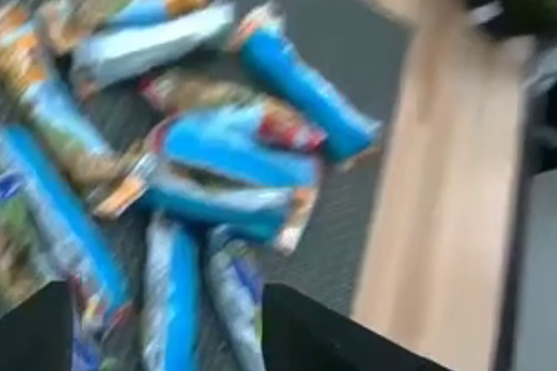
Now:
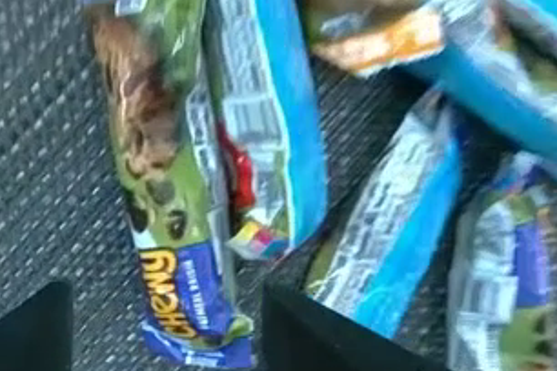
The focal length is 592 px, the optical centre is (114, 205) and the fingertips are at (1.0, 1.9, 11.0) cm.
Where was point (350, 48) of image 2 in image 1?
[105, 204]
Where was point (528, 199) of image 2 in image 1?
[233, 245]
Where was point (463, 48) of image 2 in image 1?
[159, 184]
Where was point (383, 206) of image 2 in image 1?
[160, 275]
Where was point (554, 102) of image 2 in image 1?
[221, 196]
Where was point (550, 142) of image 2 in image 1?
[229, 215]
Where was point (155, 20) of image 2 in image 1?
[3, 220]
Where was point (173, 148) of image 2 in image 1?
[34, 280]
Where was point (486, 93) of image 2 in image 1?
[185, 203]
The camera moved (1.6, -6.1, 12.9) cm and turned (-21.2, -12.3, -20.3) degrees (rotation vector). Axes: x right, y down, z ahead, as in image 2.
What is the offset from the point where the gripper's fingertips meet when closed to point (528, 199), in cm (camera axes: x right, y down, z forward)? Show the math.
Match in image 1: (233, 245)
Lens distortion: small
With the camera's turn undone = (233, 245) rotated by (21.2, 12.3, 20.3) degrees = (395, 88)
Shift in x = 395 - 528 = -133 px
Pixels from centre = 395 - 114 = 281 px
Depth = (focal length * move right - pixels from centre * move ahead) / shift = (592 * 1.6 - 281 * 12.9) / (-133) = (947.2 - 3624.9) / (-133) = -2677.7 / (-133) = 20.1 cm
Right of the camera ~ 14.3 cm
Down from the camera ~ -0.2 cm
From the fingertips = (right, down, depth) - fingertips = (14.3, -0.2, 20.1) - (1.0, 1.9, 11.0) = (13.3, -2.1, 9.1) cm
Between the fingers? no
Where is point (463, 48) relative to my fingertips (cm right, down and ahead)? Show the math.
Match in image 1: (159, 184)
Lens distortion: small
With the camera's turn undone = (159, 184) rotated by (21.2, 12.3, 20.3) degrees = (346, -6)
Shift in x = 346 - 463 = -117 px
Pixels from centre = 346 - 114 = 232 px
Depth = (focal length * move right - pixels from centre * move ahead) / shift = (592 * 1.6 - 232 * 12.9) / (-117) = (947.2 - 2992.8) / (-117) = -2045.6 / (-117) = 17.5 cm
Right of the camera ~ 10.5 cm
Down from the camera ~ -4.7 cm
From the fingertips = (right, down, depth) - fingertips = (10.5, -4.7, 17.5) - (1.0, 1.9, 11.0) = (9.5, -6.6, 6.5) cm
Between the fingers? no
